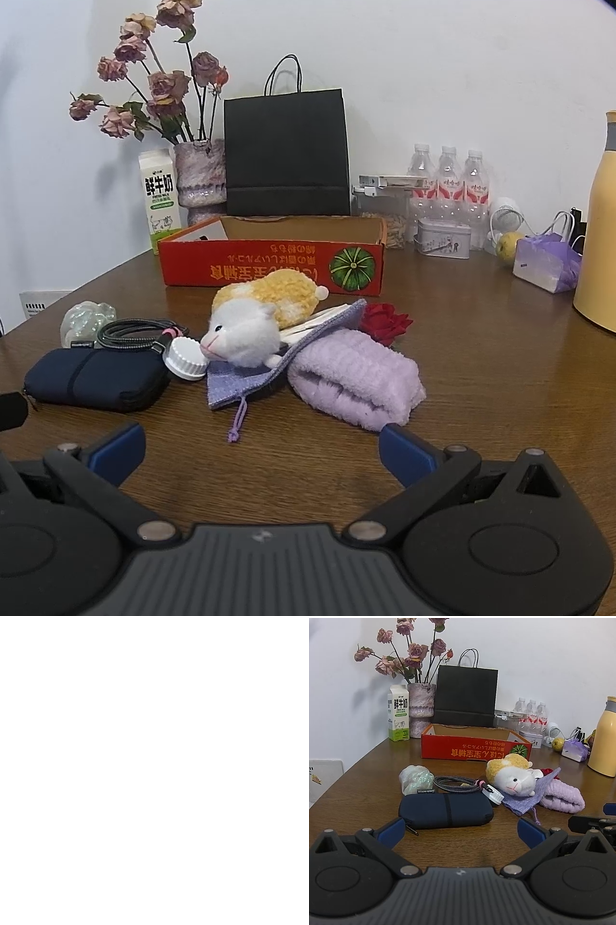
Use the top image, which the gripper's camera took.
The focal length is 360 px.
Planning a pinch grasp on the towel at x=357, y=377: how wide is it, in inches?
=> 2.5 inches
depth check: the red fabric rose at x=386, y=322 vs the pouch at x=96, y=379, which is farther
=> the red fabric rose
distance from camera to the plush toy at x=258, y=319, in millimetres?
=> 272 millimetres
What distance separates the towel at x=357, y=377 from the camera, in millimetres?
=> 232 millimetres
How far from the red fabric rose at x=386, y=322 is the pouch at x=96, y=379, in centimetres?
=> 25.6 centimetres
